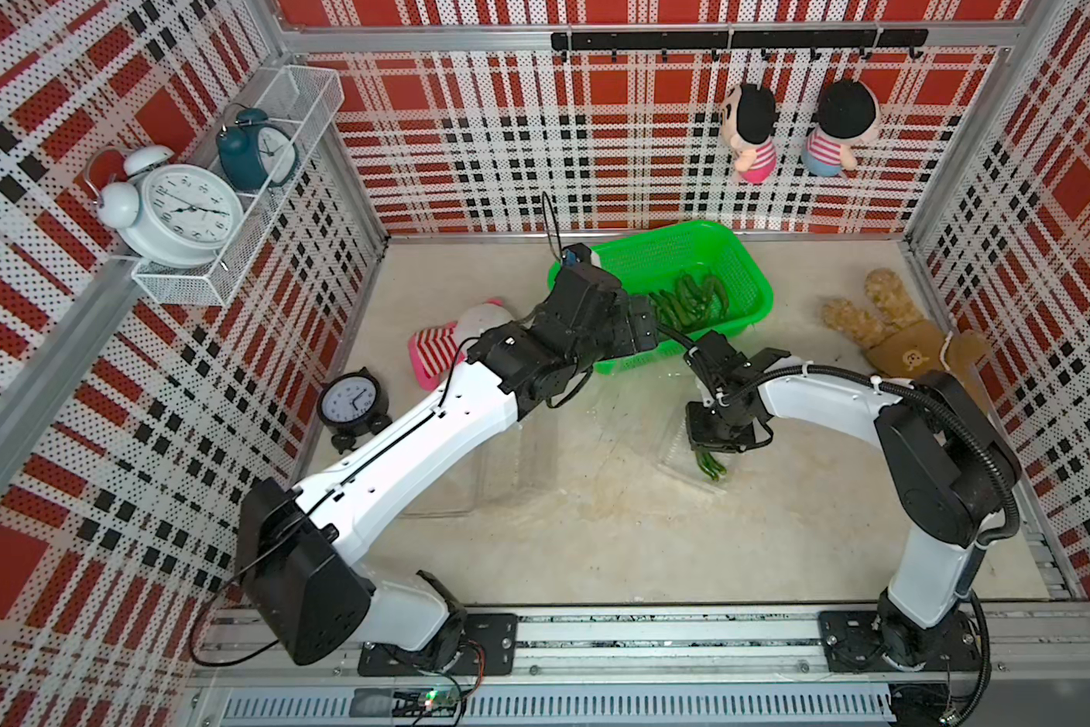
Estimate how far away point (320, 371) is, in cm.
105.9
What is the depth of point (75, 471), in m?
0.588
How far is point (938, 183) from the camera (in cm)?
114.3
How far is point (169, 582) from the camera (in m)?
0.703
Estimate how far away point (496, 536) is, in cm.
85.1
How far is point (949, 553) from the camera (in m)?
0.531
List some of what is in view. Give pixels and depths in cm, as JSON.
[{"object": "hanging doll striped shirt", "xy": [848, 113], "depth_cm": 94.0}, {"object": "black hook rail", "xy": [660, 41], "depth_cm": 90.1}, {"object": "hanging doll pink shirt", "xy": [749, 113], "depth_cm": 93.6}, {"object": "green circuit board", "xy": [426, 701], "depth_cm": 70.3}, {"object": "teal alarm clock", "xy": [255, 153], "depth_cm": 72.5}, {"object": "aluminium base rail", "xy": [577, 677], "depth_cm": 73.5}]
